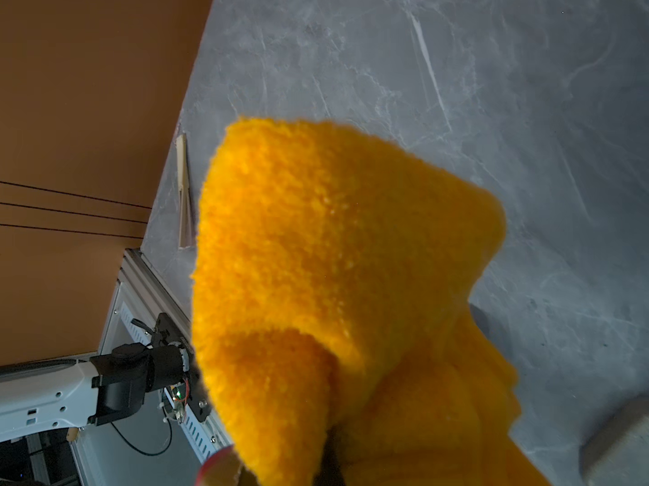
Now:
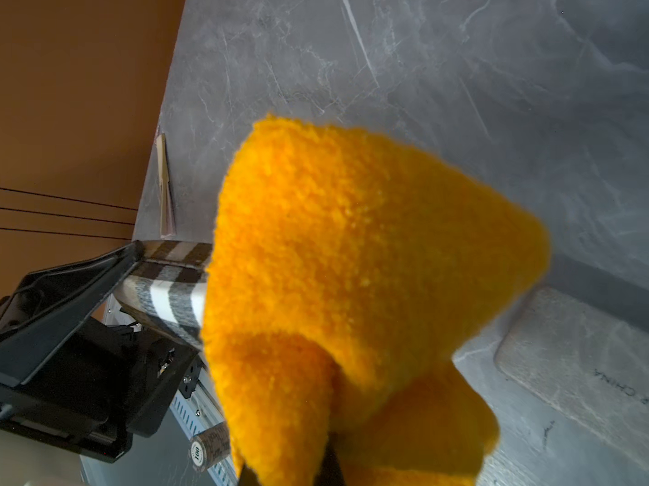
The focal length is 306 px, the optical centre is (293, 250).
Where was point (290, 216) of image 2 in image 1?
moved
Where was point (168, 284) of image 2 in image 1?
moved
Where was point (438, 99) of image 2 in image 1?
[526, 160]
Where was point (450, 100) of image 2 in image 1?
[542, 165]
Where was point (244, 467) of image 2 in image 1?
on the gripper
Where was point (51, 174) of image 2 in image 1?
[61, 169]
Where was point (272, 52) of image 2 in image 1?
[320, 67]
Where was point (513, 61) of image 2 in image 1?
[627, 135]
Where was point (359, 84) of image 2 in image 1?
[427, 124]
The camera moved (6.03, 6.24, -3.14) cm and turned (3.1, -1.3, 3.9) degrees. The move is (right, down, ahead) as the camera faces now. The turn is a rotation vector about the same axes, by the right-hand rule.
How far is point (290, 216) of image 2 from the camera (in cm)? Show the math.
In image 1: it moved, so can't triangulate
Estimated depth ≈ 6.4 cm
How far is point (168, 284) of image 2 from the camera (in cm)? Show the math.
In image 1: it moved, so can't triangulate
Estimated depth ≈ 14.6 cm
